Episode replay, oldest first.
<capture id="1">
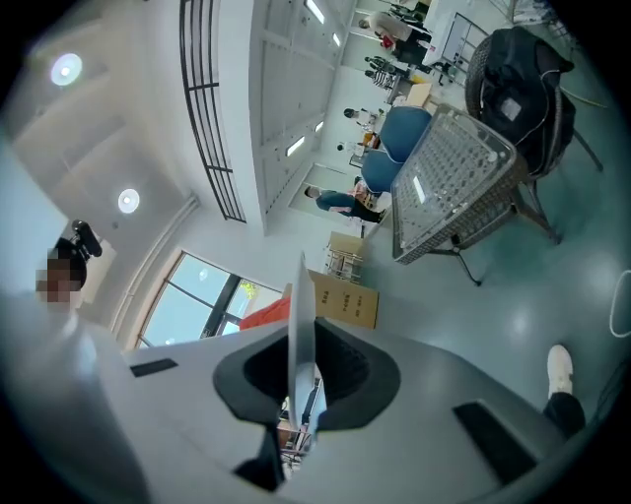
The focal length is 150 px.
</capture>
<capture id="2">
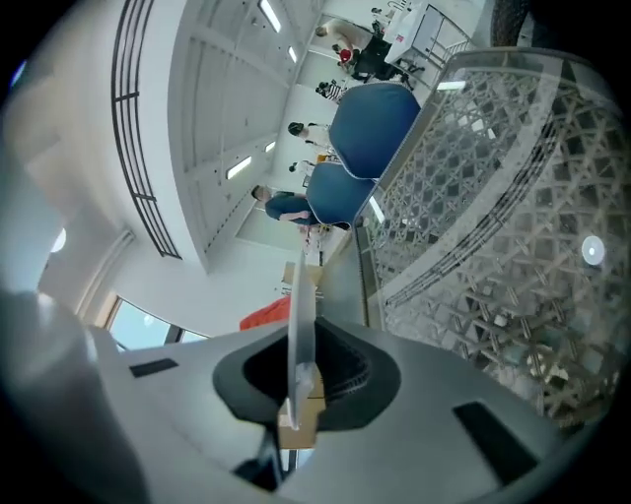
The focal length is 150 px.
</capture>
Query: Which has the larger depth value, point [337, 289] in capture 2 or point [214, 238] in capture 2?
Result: point [214, 238] in capture 2
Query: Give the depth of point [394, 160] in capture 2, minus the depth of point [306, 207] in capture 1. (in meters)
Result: -4.5m
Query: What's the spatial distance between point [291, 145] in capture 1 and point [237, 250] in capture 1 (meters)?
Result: 2.9m
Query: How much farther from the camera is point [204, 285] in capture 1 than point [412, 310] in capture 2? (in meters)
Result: 3.0m
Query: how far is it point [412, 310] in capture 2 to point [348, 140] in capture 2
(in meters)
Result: 0.7m
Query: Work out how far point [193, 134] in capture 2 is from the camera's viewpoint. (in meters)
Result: 1.5m
